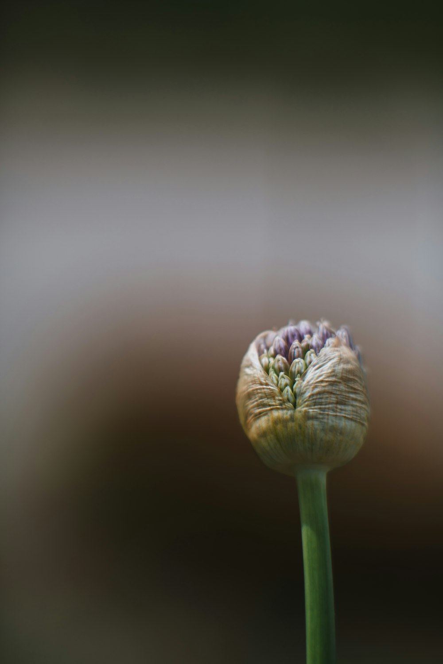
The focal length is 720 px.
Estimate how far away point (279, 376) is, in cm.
19.4
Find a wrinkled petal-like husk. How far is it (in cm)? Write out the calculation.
Location: (312, 415)
Opposite edges: (240, 420), (368, 402)
Span in the image = √((368 - 240)² + (420 - 402)²) = 129 px
True span ≈ 3.4 cm
Depth = focal length · true span / span in the image = 720 · 3.4 / 129 = 19.0 cm
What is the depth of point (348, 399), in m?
0.19
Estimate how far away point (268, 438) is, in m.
0.19
